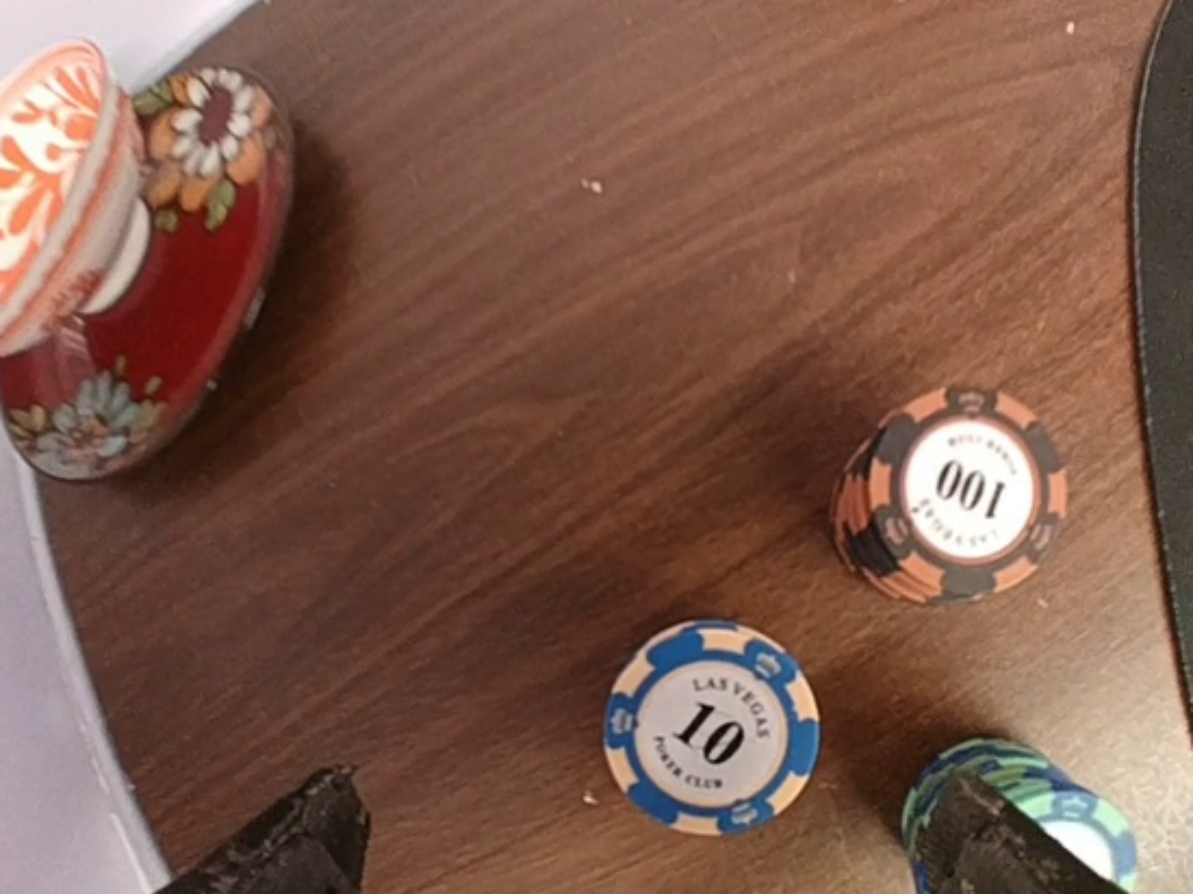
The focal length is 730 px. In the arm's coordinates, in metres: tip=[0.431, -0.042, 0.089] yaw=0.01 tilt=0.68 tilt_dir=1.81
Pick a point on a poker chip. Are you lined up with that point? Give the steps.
Poker chip: pixel (710, 738)
Going straight down, the gripper lands at: (675, 775)
Error right in the picture ≈ 0.006 m
Error up in the picture ≈ 0.007 m
Picture right, in the arm's axes = (cos(yaw), sin(yaw)) = (cos(0.01), sin(0.01)) = (1.000, 0.010)
Picture up, in the arm's axes = (-sin(yaw), cos(yaw)) = (-0.010, 1.000)
Move = error right · picture right + error up · picture up = 0.006 · (1.000, 0.010) + 0.007 · (-0.010, 1.000) = (0.006, 0.007) m
Target = tip + move = (0.431, -0.042) + (0.006, 0.007) = (0.437, -0.035) m
Length of the move = √(0.006² + 0.007²) = 0.009 m
Lined up (within 0.02 m)? 0.009 < 0.02, so yes
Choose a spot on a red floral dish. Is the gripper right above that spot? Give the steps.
Red floral dish: pixel (126, 346)
Going straight down, the gripper lands at: (675, 775)
Error right in the picture ≈ -0.195 m
Error up in the picture ≈ 0.112 m
Picture right, in the arm's axes = (cos(yaw), sin(yaw)) = (cos(0.01), sin(0.01)) = (1.000, 0.010)
Picture up, in the arm's axes = (-sin(yaw), cos(yaw)) = (-0.010, 1.000)
Move = error right · picture right + error up · picture up = -0.195 · (1.000, 0.010) + 0.112 · (-0.010, 1.000) = (-0.196, 0.110) m
Target = tip + move = (0.431, -0.042) + (-0.196, 0.110) = (0.235, 0.068) m
Length of the move = √((-0.196)² + 0.110²) = 0.225 m
Lined up (within 0.02 m)? 0.225 ≥ 0.02, so no
